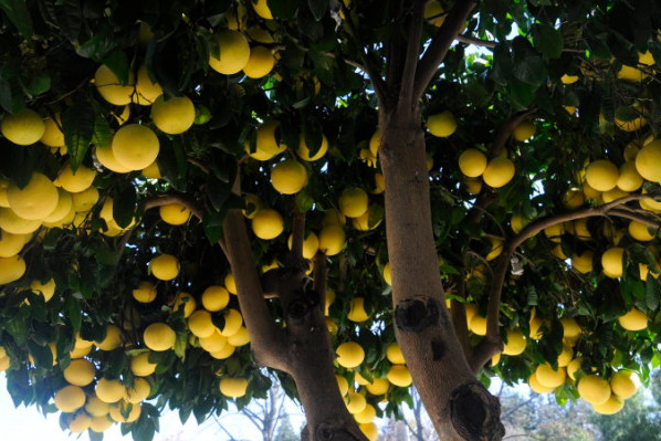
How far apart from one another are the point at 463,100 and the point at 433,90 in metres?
0.12

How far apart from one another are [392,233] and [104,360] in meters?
1.30

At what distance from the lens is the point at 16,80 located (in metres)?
1.08

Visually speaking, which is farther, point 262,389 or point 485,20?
point 262,389

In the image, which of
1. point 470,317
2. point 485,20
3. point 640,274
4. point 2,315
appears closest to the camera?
point 485,20

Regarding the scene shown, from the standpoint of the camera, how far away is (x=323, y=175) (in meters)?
2.20

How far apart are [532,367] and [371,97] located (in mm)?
1208

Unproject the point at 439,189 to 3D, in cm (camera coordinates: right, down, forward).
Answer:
(32, -9, 199)

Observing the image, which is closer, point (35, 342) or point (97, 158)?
point (97, 158)

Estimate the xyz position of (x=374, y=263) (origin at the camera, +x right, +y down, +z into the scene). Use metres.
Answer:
(0.15, 0.15, 2.38)

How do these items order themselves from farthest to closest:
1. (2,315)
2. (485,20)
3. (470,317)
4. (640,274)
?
(470,317)
(640,274)
(2,315)
(485,20)

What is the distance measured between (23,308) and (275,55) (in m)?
0.88

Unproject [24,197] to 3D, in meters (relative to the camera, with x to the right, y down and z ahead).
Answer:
(-0.57, -0.04, 1.26)

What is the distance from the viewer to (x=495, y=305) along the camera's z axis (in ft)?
6.49

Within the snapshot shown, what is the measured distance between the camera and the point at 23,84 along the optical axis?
1.09 meters

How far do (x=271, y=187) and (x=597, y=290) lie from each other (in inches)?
42.1

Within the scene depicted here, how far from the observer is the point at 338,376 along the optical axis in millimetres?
2456

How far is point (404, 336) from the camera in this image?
4.66 ft

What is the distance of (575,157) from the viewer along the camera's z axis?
192cm

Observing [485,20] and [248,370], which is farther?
[248,370]

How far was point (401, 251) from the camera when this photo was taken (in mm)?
1478

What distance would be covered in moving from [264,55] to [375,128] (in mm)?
604

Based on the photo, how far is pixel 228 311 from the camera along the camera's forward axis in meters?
2.17
